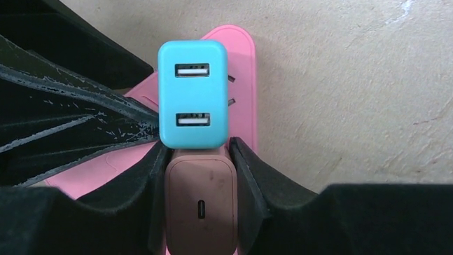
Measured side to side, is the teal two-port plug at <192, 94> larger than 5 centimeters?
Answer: no
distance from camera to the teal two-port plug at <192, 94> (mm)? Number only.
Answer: 110
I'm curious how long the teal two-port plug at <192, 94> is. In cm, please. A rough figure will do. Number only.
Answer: 4
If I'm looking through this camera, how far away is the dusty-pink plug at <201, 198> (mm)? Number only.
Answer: 113
